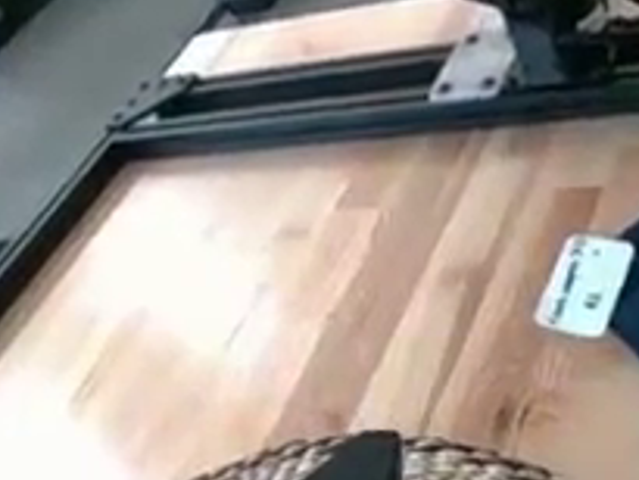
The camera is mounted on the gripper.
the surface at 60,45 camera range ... 146.7 inches
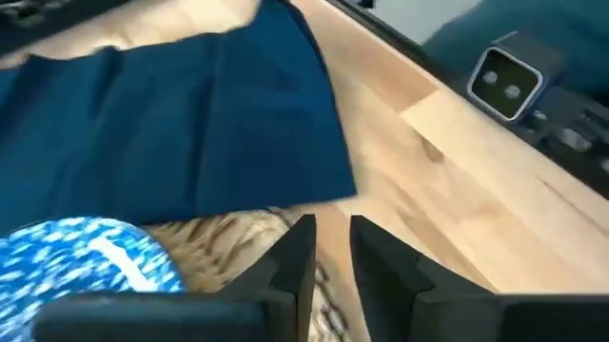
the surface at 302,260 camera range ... 2.7 inches
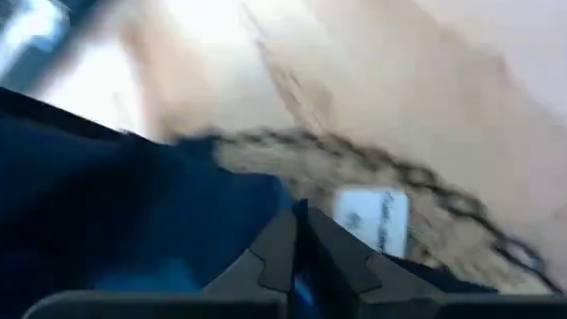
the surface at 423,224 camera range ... 6.3 inches
